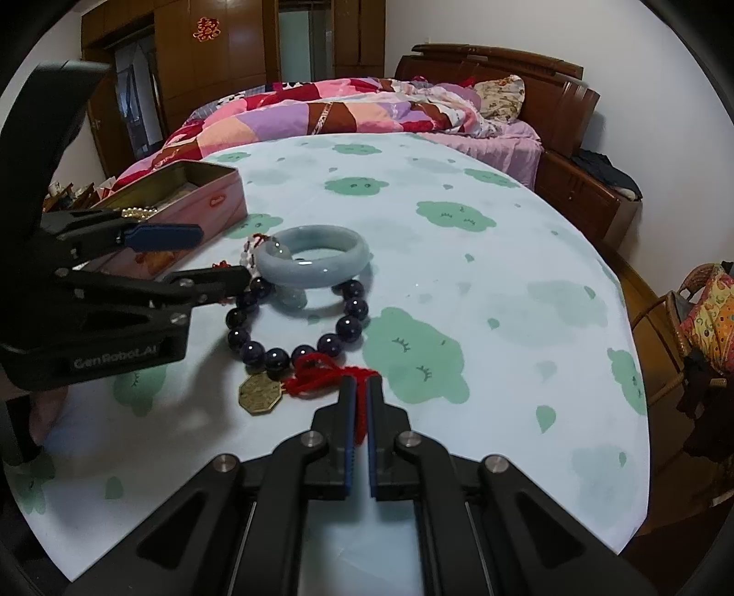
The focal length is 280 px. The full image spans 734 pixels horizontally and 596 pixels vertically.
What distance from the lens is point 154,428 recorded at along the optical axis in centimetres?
10.9

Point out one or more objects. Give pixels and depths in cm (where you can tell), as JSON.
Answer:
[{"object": "brass charm", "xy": [258, 393], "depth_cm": 12.9}, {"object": "tablecloth", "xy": [505, 321], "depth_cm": 15.1}, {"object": "dark bead bracelet", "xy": [294, 321]}]

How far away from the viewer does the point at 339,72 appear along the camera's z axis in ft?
7.835

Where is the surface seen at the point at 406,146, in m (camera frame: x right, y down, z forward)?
(0.070, -0.242, 0.355)

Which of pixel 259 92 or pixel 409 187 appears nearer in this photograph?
pixel 409 187

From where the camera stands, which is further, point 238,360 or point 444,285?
point 444,285

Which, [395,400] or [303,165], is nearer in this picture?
[395,400]

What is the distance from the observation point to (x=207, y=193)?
0.197 meters

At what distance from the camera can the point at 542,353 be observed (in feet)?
0.435

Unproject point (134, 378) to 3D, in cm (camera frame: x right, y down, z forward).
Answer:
(-13.7, 4.0, 12.8)

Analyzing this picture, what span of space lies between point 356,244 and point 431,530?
158 mm

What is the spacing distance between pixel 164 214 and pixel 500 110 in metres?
1.742

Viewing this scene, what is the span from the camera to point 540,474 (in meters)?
0.089

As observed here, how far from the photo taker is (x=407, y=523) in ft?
0.278

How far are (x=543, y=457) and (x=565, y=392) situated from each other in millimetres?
40

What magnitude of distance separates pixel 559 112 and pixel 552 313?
169.0 cm

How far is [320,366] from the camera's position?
13.4 centimetres

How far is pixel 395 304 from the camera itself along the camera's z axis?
16.7 centimetres
